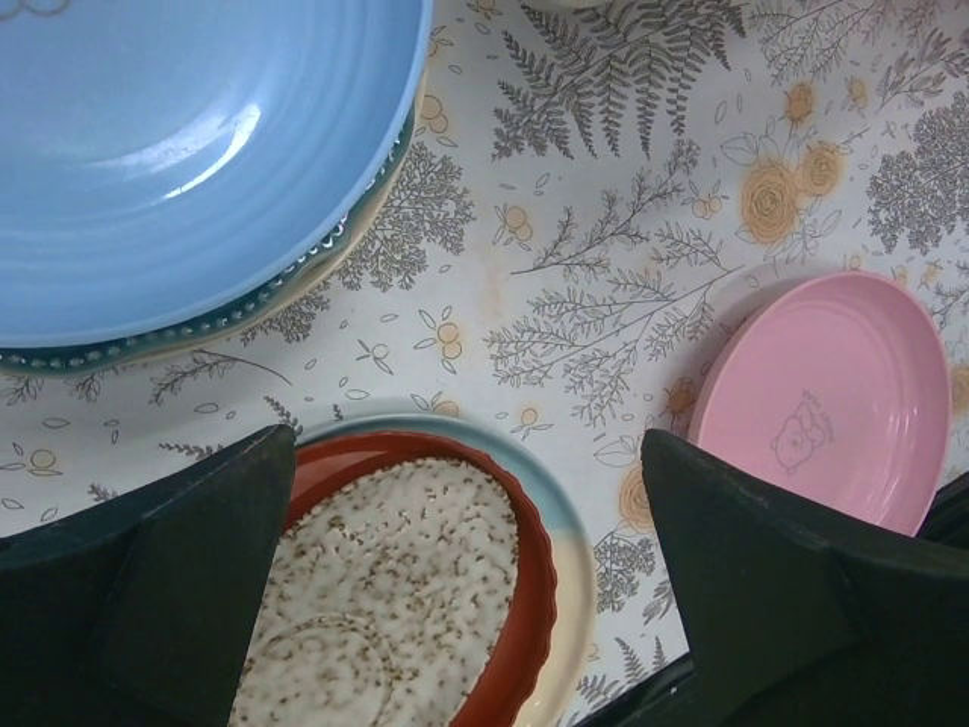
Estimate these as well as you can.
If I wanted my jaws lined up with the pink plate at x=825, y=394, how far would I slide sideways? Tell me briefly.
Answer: Best guess: 212 mm right.
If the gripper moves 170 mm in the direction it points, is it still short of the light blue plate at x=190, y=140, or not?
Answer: no
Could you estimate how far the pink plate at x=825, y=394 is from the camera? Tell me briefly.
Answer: Approximately 352 mm.
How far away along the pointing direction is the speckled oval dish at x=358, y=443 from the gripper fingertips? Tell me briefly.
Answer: 45 mm.
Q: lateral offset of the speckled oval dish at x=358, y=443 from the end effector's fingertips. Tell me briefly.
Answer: 44 mm left, more or less.
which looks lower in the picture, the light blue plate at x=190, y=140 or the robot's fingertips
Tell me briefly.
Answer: The robot's fingertips are lower in the picture.
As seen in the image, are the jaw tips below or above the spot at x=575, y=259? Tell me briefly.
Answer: The jaw tips appear below the spot at x=575, y=259 in the image.
